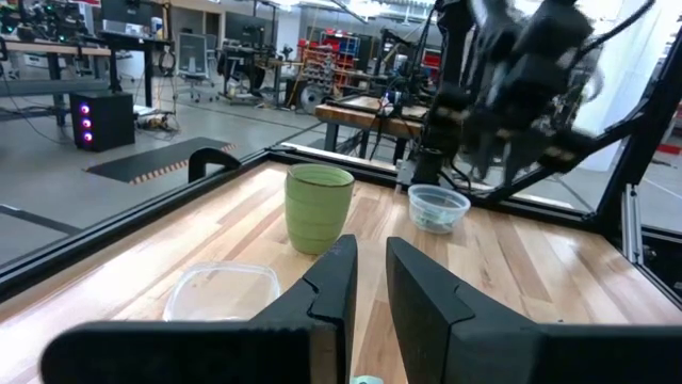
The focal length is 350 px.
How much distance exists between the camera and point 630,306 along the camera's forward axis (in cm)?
48.0

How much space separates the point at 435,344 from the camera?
0.213ft

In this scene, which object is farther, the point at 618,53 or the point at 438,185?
the point at 618,53

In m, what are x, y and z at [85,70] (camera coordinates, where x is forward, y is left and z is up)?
(3.644, 2.754, 1.323)

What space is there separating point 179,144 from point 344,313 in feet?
13.78

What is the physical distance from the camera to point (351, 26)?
465.9cm

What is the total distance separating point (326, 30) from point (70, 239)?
4775mm

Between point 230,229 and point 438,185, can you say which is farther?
point 438,185

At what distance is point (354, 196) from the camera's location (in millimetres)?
718

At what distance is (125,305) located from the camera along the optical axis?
0.34 metres

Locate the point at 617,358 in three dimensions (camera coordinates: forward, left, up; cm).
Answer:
(3.6, -2.9, -1.7)

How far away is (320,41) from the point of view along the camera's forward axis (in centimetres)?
470.0

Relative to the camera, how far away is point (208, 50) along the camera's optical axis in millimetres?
4911

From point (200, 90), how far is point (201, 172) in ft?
17.27

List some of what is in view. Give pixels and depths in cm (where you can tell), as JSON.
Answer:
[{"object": "green cup", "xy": [319, 206], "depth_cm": 45.3}, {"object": "small clear bin", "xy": [437, 206]}]

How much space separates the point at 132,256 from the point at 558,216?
2.569ft

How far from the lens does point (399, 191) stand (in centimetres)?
77.8

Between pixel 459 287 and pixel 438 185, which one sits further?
pixel 438 185
